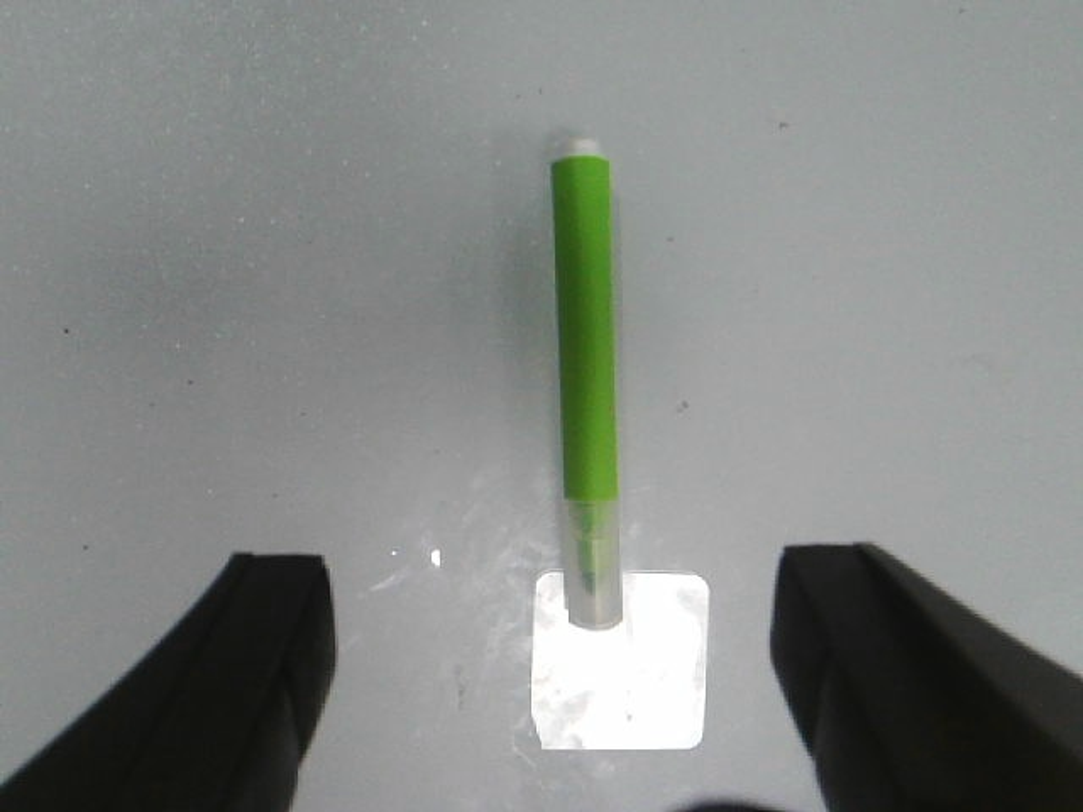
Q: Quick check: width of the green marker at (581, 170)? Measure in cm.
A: 1.5 centimetres wide.
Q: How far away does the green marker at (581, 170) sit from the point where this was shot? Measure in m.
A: Its depth is about 0.220 metres.
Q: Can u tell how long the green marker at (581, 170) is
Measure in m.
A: I make the green marker at (581, 170) about 0.139 metres.
